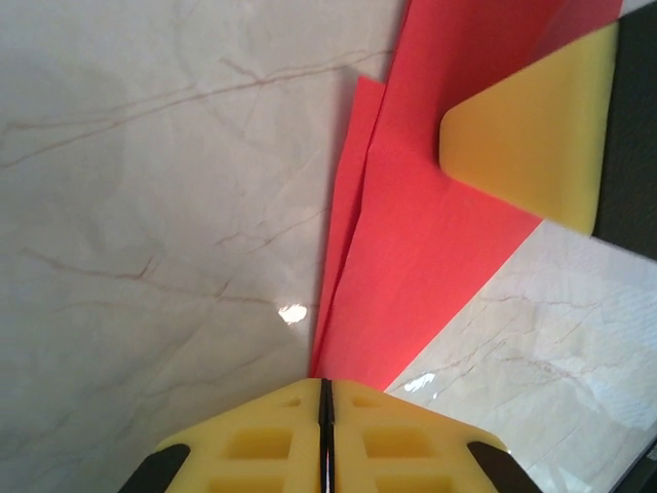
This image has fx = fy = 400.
* **depth to the red paper at pixel (411,235):** 0.103 m
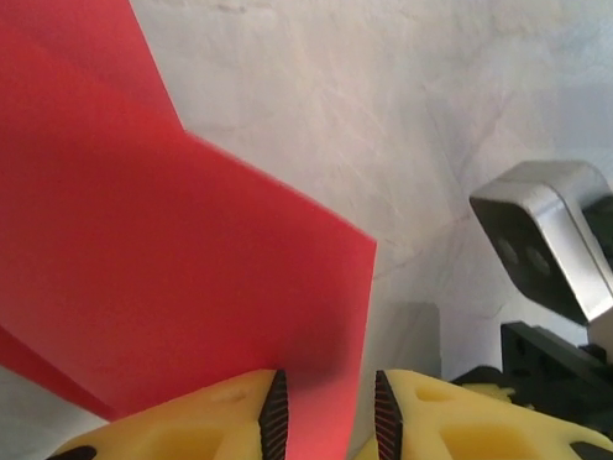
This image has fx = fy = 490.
* **depth to the red paper at pixel (124,221):** 0.096 m
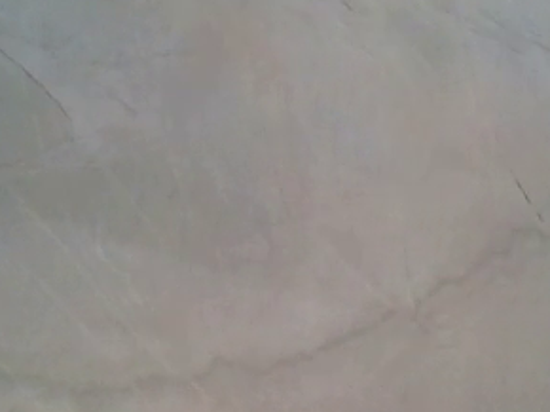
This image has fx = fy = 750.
* **depth to the surface at (514,321):** 0.254 m
